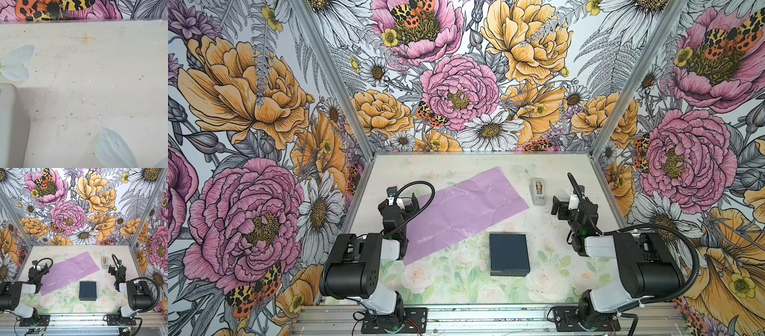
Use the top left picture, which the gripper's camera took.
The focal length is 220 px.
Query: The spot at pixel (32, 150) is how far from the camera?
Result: 0.217 m
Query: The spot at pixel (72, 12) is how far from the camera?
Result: 0.444 m
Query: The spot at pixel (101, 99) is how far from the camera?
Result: 0.271 m
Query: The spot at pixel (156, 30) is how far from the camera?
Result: 0.389 m
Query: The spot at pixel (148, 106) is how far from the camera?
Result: 0.263 m
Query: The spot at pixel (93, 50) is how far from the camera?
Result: 0.345 m
